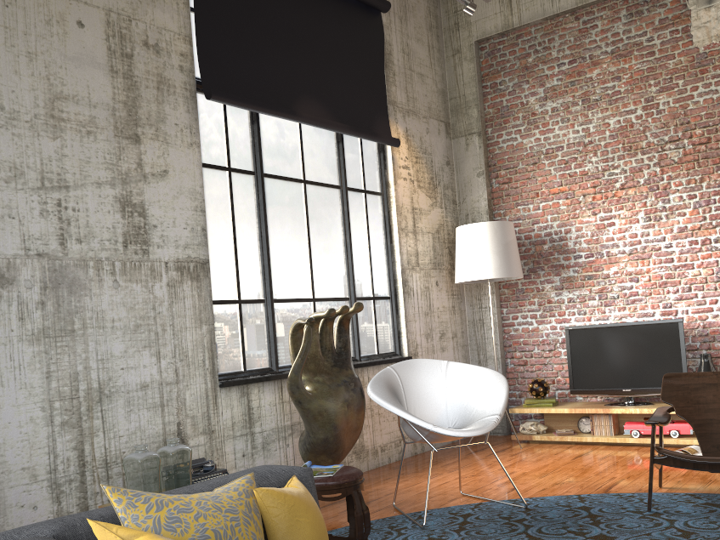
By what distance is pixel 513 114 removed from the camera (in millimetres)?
8305

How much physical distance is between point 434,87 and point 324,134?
2049mm

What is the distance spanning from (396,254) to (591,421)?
2.49m

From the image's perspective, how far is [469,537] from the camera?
4.36 meters

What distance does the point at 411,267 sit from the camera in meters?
7.68

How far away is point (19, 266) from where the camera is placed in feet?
14.3

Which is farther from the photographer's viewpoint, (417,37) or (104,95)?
(417,37)

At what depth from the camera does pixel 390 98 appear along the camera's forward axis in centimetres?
771

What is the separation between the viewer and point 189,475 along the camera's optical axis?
4.45 metres

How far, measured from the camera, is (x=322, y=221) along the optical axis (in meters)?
6.78

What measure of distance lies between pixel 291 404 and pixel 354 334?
3.79ft

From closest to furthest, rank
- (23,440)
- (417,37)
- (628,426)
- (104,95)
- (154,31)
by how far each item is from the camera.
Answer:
1. (23,440)
2. (104,95)
3. (154,31)
4. (628,426)
5. (417,37)

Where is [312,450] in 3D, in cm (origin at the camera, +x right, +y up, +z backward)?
(-35, -133, -549)

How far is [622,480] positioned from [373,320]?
2.71 metres

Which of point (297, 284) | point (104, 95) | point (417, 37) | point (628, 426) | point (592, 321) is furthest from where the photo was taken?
point (417, 37)

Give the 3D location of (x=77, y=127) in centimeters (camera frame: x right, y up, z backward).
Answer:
(-177, 89, -477)

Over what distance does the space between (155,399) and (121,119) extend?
1.87 meters

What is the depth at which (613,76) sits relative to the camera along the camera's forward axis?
25.2 feet

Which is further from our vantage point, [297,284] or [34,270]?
[297,284]

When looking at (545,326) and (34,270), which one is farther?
(545,326)

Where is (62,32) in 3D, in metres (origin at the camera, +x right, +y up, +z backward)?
(-1.86, 1.47, -4.77)

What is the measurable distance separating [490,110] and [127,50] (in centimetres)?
449

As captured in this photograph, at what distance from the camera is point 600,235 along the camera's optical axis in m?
7.70
